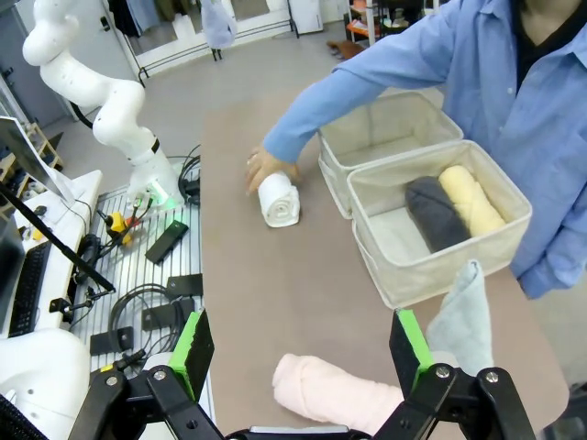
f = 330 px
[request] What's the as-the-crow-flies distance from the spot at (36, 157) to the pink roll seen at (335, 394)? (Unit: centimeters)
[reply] Approx. 99.4 centimeters
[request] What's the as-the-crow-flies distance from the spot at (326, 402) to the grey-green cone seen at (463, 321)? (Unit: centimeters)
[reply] Approx. 21.7 centimeters
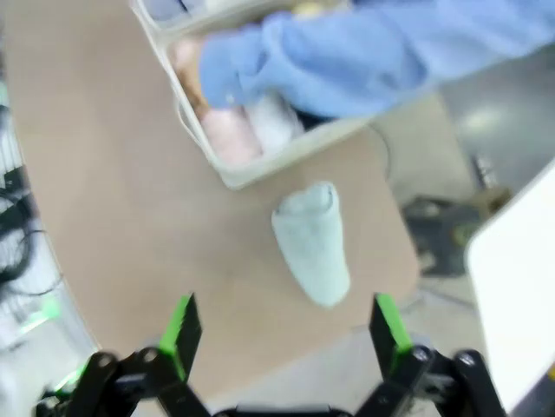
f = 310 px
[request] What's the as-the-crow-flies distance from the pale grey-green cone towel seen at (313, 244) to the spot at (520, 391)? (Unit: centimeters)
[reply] Approx. 97.2 centimeters
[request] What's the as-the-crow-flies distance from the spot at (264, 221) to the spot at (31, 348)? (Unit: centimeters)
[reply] Approx. 51.8 centimeters
